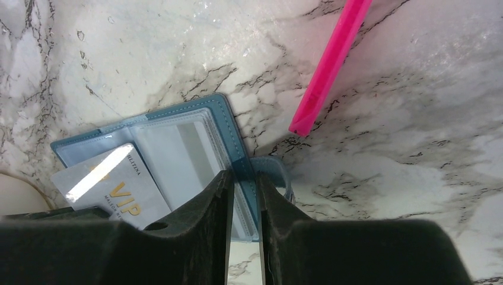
- How far must the fingertips go to be at the pink plastic bar near (336,50)?
- ~8.8 centimetres.
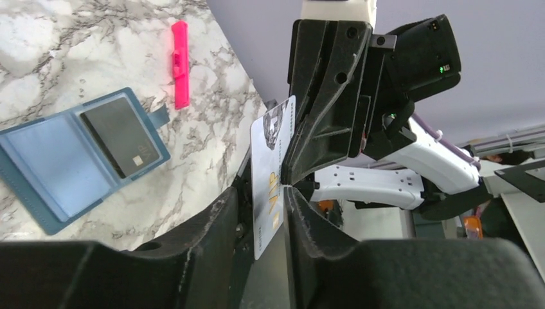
- How far must the fingertips go to be at the dark grey credit card near (112,122)?
- ~25.9 centimetres.
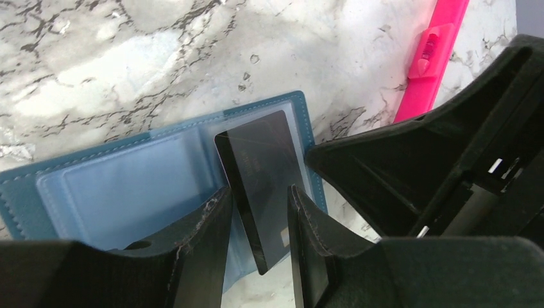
- How far must the fingertips go to be at the black credit card near (255,147)?
- ~2.9 centimetres.
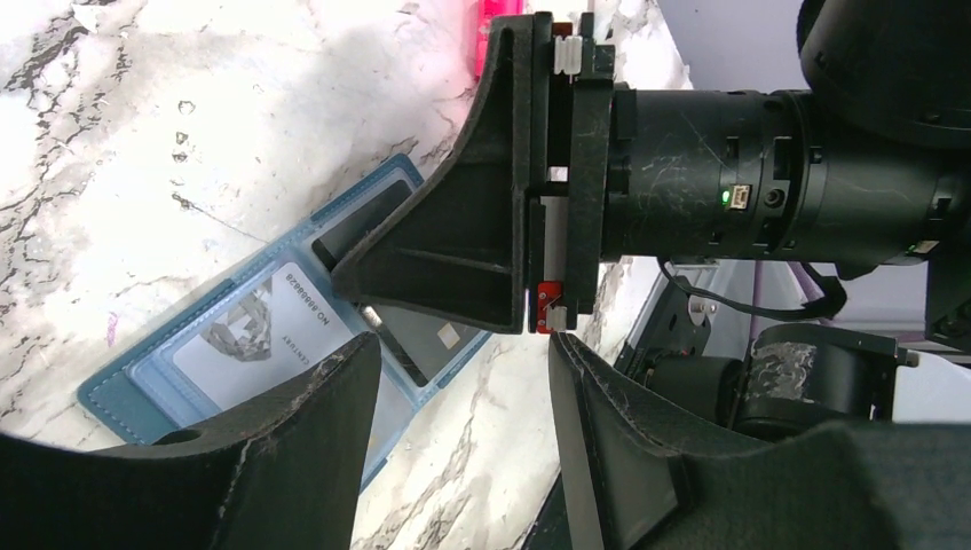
- How far must the fingertips go to be at the white card near (281,329)?
- ~9.3 centimetres.
